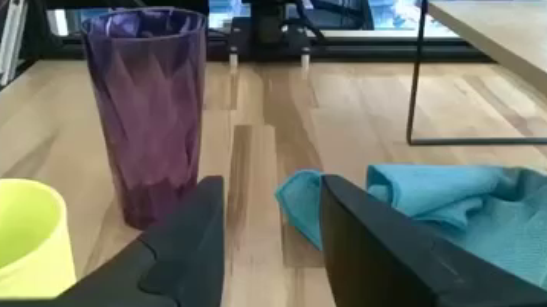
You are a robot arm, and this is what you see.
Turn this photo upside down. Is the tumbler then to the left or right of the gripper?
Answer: Right
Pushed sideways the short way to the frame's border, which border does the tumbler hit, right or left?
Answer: Left
